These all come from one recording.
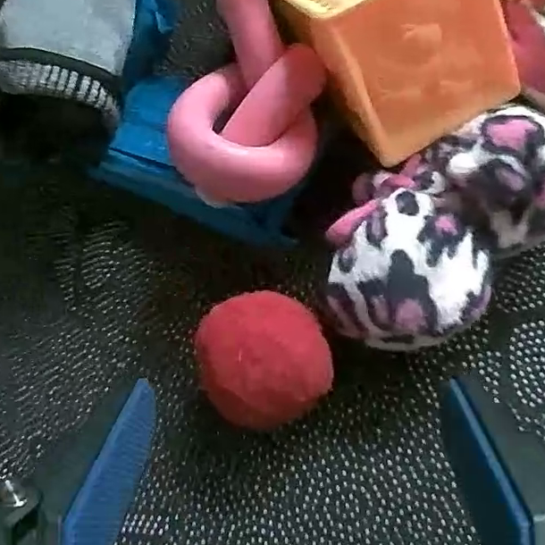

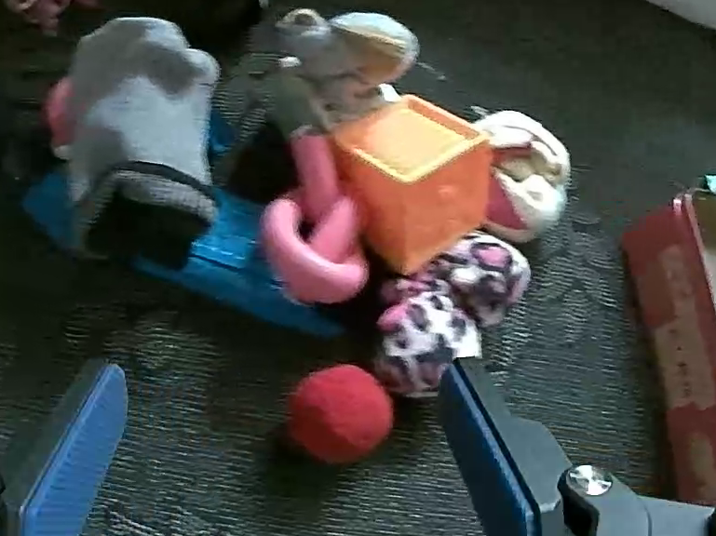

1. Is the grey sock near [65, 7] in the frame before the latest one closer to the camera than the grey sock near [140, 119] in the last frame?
Yes
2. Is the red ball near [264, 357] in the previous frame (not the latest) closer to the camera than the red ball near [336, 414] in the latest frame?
Yes
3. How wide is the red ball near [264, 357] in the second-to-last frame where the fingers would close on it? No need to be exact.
About 37mm
